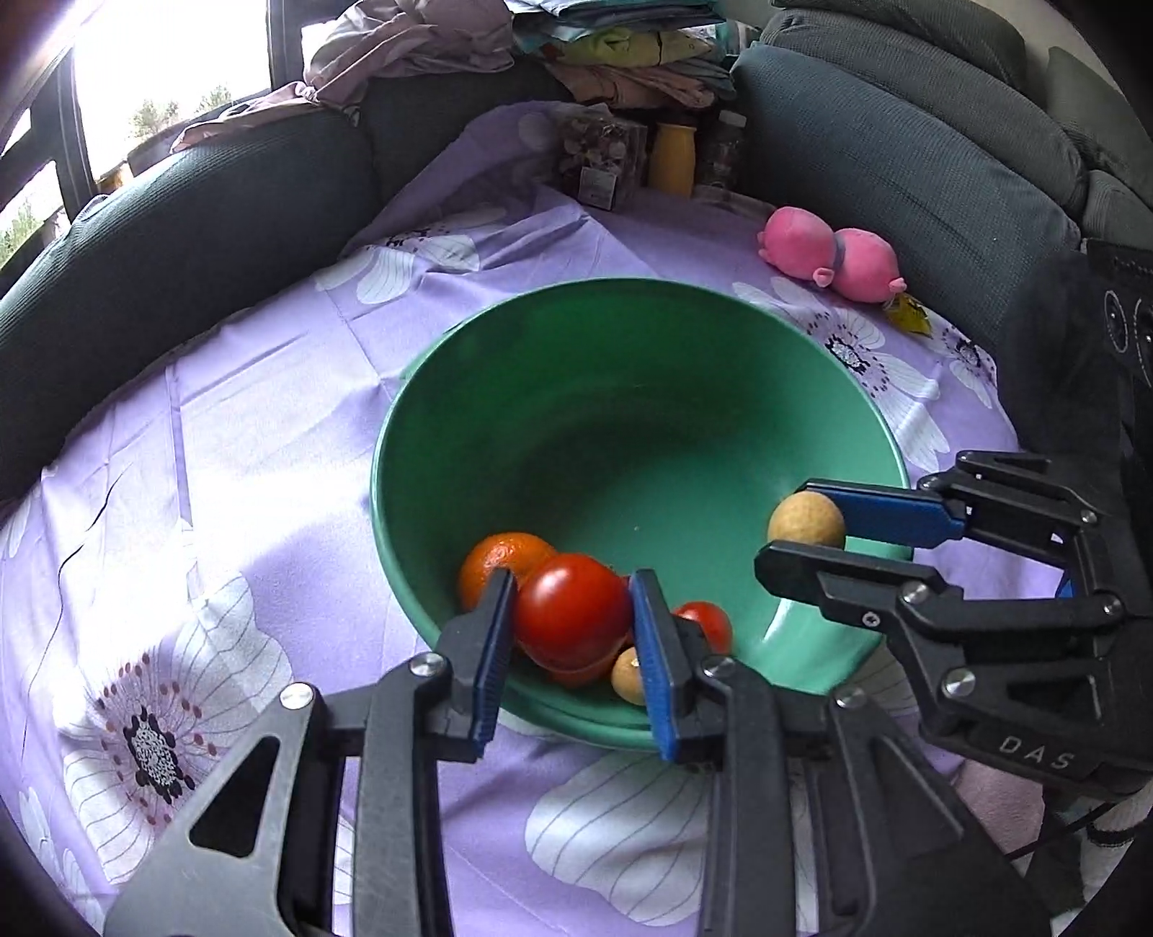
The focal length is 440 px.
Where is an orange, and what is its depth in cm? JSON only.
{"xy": [514, 551], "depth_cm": 16.2}
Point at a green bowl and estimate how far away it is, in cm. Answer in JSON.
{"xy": [634, 424], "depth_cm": 24.3}
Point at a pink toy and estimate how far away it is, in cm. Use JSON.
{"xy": [855, 261], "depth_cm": 38.0}
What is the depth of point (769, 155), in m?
0.487
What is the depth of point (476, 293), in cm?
29.6
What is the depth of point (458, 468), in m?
0.191
